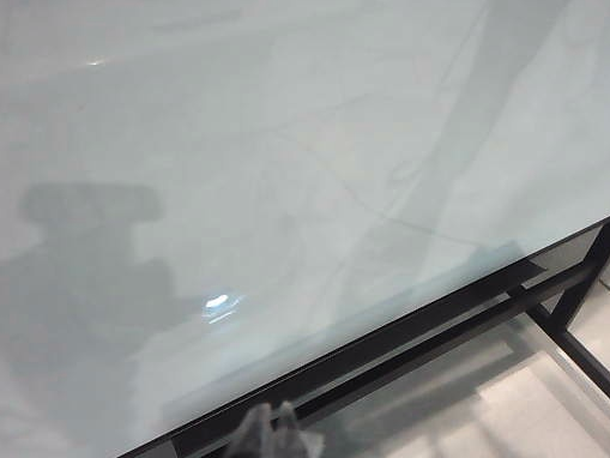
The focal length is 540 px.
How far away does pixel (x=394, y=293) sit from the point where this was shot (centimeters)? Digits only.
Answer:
67.7
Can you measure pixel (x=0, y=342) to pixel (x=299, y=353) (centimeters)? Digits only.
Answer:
32.3
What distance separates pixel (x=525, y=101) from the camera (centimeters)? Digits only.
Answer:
56.9
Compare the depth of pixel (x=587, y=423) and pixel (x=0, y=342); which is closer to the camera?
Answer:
pixel (x=0, y=342)
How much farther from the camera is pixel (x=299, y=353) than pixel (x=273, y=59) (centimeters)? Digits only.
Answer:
26.3
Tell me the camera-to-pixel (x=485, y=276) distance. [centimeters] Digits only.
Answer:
79.4
